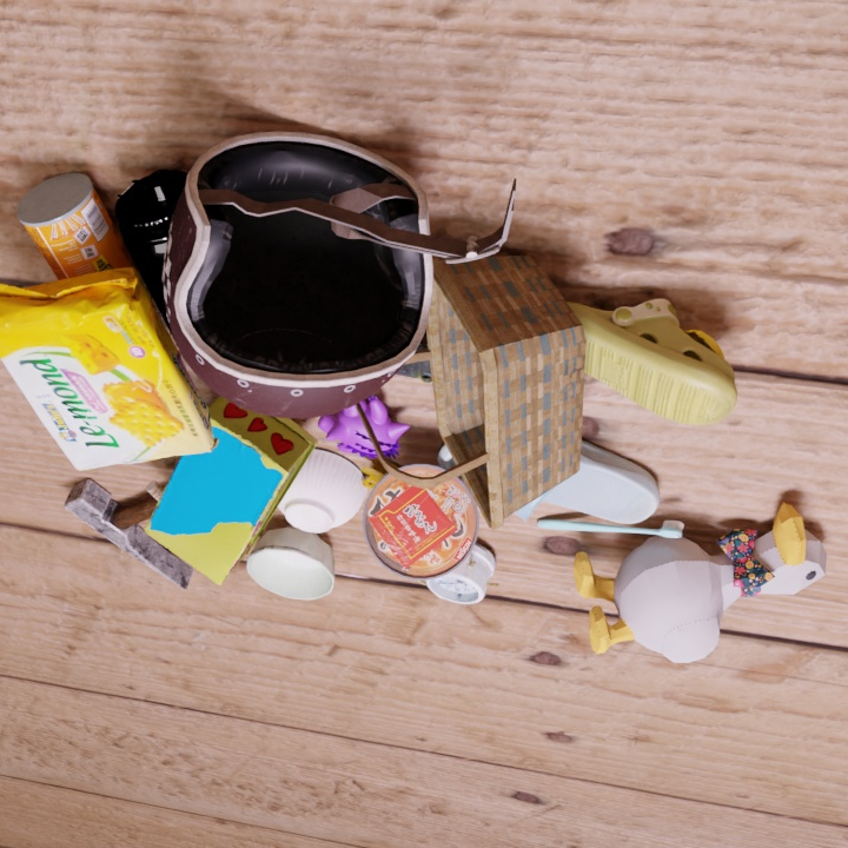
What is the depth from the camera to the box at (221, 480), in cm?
123.5
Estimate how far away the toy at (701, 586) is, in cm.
121.4
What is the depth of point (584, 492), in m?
1.12
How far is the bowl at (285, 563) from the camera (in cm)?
139.9
